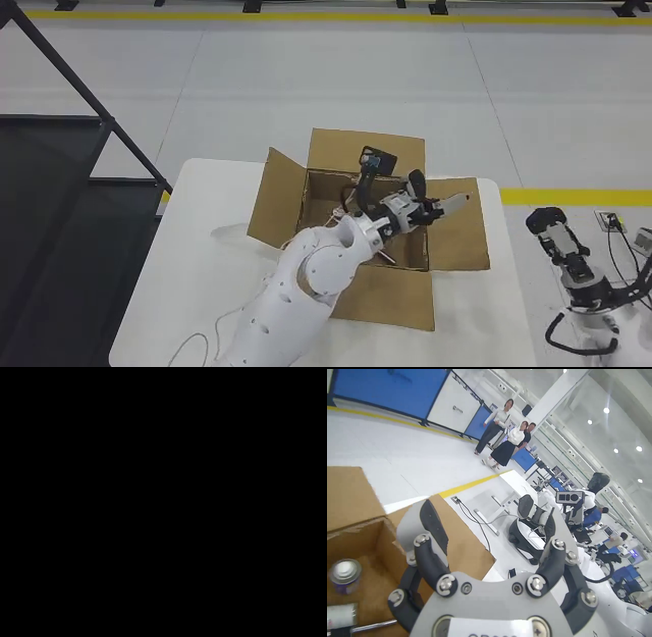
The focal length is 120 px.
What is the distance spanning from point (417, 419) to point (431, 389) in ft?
1.938

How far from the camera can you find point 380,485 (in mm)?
1060

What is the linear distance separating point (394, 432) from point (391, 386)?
0.636 meters

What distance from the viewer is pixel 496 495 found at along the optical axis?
259.5 centimetres

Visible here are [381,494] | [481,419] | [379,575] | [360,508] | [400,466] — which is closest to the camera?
[360,508]

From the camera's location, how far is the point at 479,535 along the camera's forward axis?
1481mm

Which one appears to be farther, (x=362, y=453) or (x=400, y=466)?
(x=400, y=466)

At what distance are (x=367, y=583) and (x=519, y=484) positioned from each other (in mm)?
1622

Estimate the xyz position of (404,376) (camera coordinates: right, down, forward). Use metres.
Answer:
(-1.266, -1.829, 1.552)

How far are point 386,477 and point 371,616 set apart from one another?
133.7cm

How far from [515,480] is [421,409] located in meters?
2.234

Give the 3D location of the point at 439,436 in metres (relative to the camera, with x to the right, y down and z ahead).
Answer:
(-1.163, -1.460, 2.605)

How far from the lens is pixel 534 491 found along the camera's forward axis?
1978mm

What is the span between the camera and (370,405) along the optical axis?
1.596 meters

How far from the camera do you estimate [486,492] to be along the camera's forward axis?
237.9 centimetres

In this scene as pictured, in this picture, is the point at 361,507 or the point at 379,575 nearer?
the point at 361,507

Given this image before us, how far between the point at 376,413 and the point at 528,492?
251.8 centimetres

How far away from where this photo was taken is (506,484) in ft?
11.328

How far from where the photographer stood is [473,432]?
383.5 cm

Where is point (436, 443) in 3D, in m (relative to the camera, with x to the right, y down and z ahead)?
(-1.086, -1.162, 2.316)

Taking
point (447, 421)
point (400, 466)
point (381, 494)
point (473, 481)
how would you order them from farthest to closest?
1. point (447, 421)
2. point (473, 481)
3. point (400, 466)
4. point (381, 494)

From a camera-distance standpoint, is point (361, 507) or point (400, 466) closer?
point (361, 507)

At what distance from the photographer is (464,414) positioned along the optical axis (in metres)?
3.006
